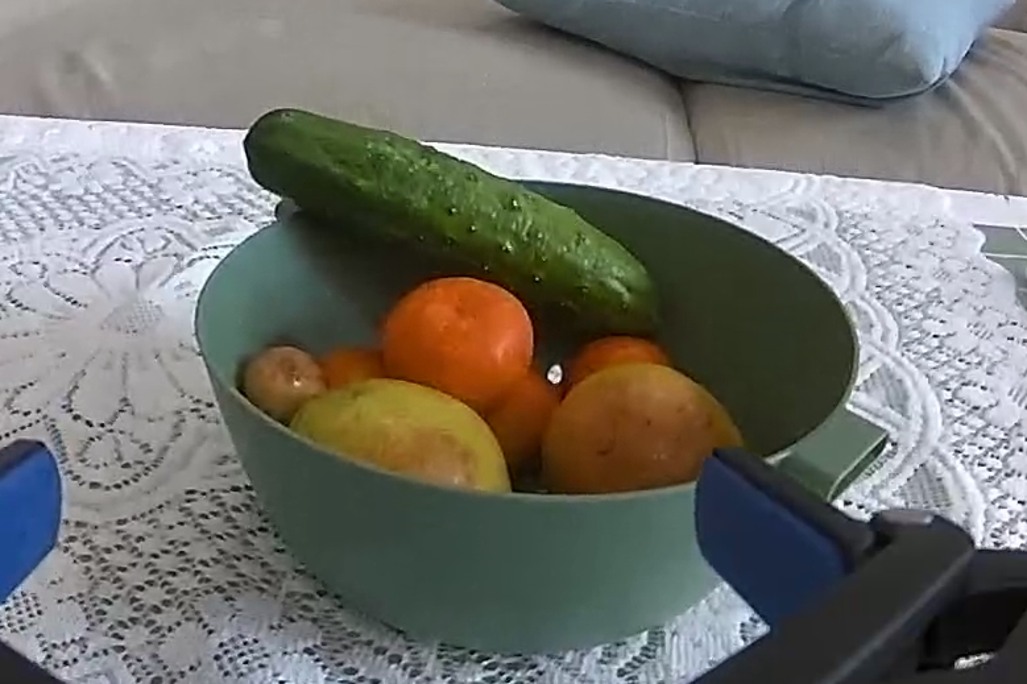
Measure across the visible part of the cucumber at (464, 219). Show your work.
Physical size ≈ 15.5 cm
Edges: (248, 132), (656, 297)
Apparent size = √((656 - 248)² + (297 - 132)²) = 440 px
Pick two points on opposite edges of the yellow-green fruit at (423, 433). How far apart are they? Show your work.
Physical size ≈ 5.6 cm
Edges: (311, 399), (502, 457)
Apparent size = √((502 - 311)² + (457 - 399)²) = 200 px
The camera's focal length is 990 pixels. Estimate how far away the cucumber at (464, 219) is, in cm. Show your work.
Distance from the camera = focal length · physical size / apparent size = 990 · 15.5 / 440 = 34.9 cm
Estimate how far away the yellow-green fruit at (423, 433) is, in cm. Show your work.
Distance from the camera = focal length · physical size / apparent size = 990 · 5.6 / 200 = 27.7 cm
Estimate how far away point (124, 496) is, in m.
0.327
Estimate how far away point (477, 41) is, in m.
0.897
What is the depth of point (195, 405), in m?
0.382
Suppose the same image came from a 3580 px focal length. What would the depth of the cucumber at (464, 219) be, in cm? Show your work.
Distance from the camera = focal length · physical size / apparent size = 3580 · 15.5 / 440 = 126.1 cm
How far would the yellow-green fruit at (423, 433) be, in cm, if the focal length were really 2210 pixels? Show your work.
Distance from the camera = focal length · physical size / apparent size = 2210 · 5.6 / 200 = 61.9 cm
